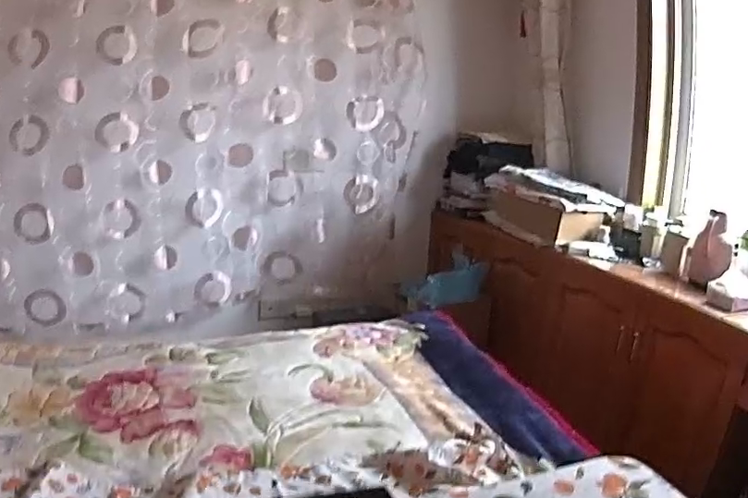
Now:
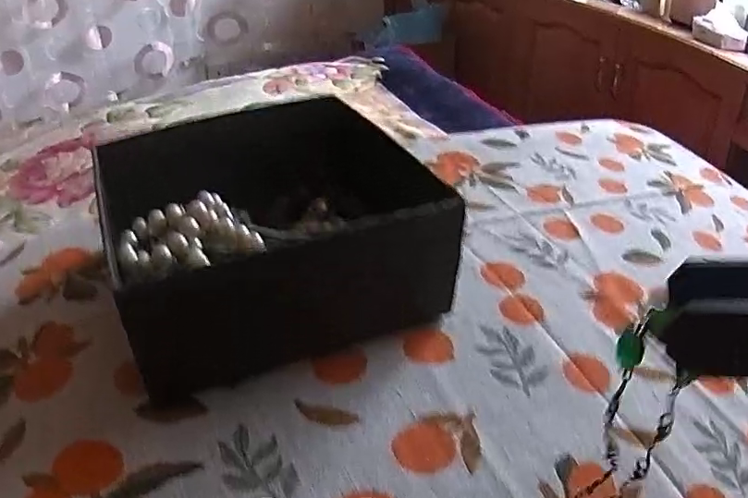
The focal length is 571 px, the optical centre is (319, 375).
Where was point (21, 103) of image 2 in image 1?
[85, 304]
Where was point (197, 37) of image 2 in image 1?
[255, 272]
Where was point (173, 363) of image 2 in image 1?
out of view
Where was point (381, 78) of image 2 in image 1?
[420, 347]
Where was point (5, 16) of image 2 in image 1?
[82, 217]
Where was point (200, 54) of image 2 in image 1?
[255, 288]
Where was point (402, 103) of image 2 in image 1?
[438, 377]
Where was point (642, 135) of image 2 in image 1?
[628, 472]
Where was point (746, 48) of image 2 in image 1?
out of view
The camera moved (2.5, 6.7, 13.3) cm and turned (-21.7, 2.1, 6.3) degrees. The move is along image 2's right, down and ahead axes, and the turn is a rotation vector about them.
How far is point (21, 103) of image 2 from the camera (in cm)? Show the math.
Same point in image 1: (85, 304)
Lens distortion: too large to triangulate
Depth by eye ≈ 163.9 cm
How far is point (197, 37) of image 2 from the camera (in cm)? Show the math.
Same point in image 1: (255, 272)
Lens distortion: too large to triangulate
Depth by eye ≈ 177.3 cm
